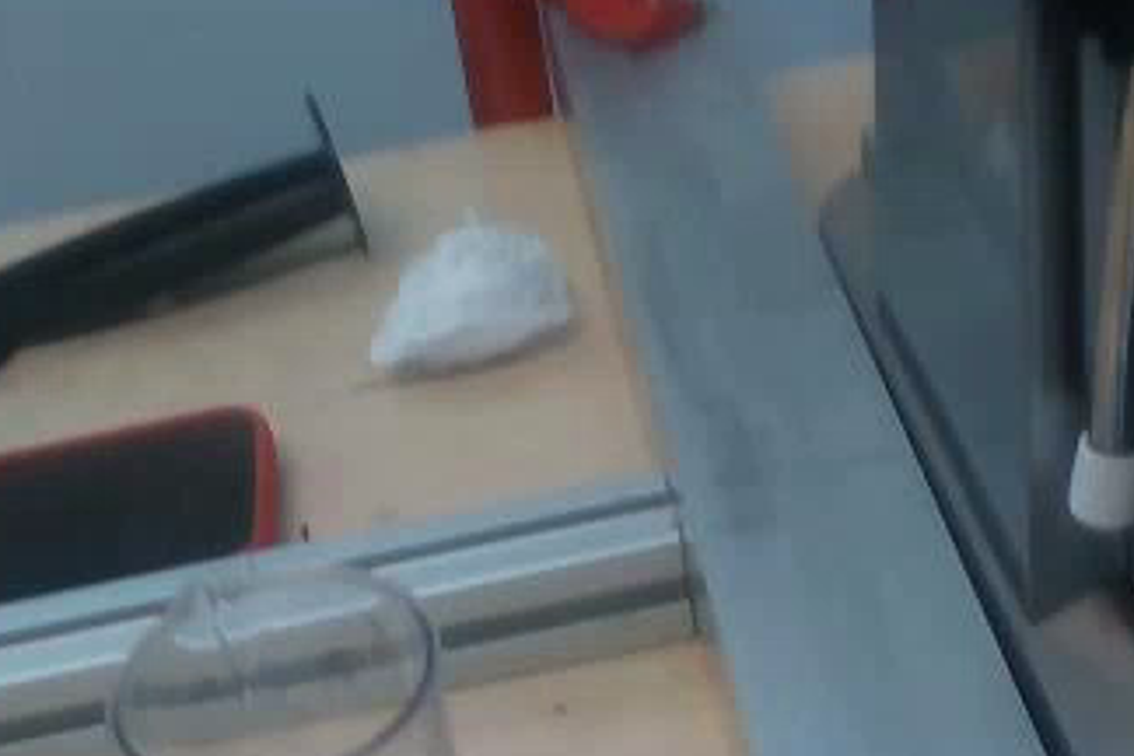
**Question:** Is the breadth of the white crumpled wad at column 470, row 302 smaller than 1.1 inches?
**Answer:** No.

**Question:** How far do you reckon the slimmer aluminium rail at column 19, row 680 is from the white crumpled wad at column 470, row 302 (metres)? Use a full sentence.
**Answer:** Between the slimmer aluminium rail at column 19, row 680 and the white crumpled wad at column 470, row 302, the distance is 0.182 metres.

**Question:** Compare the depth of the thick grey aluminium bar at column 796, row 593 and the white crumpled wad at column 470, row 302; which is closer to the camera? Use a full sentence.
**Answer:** Out of the thick grey aluminium bar at column 796, row 593 and the white crumpled wad at column 470, row 302, closest to the camera is the thick grey aluminium bar.

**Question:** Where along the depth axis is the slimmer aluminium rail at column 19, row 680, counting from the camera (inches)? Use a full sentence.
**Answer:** The camera sees the slimmer aluminium rail at column 19, row 680 at a depth of 19.0 inches.

